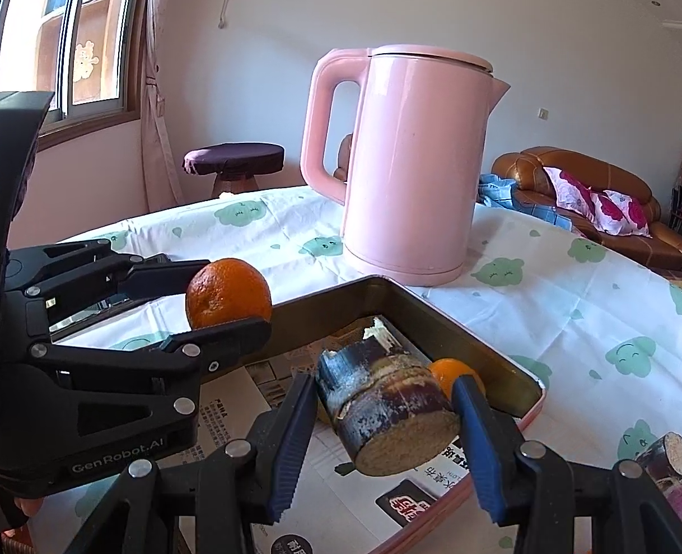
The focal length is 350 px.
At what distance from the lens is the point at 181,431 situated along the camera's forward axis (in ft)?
0.307

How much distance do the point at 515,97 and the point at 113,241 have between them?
2.799 m

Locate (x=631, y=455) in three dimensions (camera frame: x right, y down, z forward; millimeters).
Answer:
(196, 122, 148)

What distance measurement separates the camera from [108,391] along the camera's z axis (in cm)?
9.5

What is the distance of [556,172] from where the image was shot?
79.89 inches

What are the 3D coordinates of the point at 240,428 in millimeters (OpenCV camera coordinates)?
(-60, 85, 178)

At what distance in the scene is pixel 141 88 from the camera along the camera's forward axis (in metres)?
1.622

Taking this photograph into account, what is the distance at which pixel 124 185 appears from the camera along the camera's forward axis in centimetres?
167.9

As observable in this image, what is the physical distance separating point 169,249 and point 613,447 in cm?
44.8

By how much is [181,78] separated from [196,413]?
2.560 m

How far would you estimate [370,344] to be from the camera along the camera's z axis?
0.109 metres

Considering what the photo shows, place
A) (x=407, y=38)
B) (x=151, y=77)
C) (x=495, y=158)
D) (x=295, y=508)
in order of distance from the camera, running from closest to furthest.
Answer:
(x=295, y=508), (x=151, y=77), (x=407, y=38), (x=495, y=158)

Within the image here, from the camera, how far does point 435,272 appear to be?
330 mm

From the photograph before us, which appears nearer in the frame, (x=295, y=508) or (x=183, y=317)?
(x=295, y=508)

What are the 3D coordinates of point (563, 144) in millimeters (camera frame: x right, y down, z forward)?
(1867, -1186, 2353)

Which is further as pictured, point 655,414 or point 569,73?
point 569,73

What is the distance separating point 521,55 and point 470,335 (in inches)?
111.68

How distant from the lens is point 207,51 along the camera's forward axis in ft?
6.096

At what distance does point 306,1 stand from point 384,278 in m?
2.414

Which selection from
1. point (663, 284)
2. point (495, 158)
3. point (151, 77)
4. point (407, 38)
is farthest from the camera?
point (495, 158)

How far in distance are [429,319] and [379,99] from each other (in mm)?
203

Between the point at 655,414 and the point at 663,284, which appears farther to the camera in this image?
the point at 663,284

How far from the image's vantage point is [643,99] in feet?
6.844
